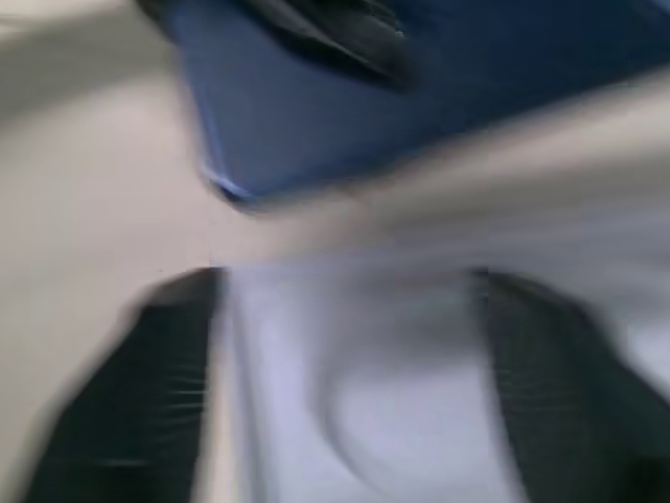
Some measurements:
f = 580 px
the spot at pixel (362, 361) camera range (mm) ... 176
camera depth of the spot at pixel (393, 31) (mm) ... 147
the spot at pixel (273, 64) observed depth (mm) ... 148
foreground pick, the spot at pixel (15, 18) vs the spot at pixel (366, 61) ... spot at pixel (366, 61)
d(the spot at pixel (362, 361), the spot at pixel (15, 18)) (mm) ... 269
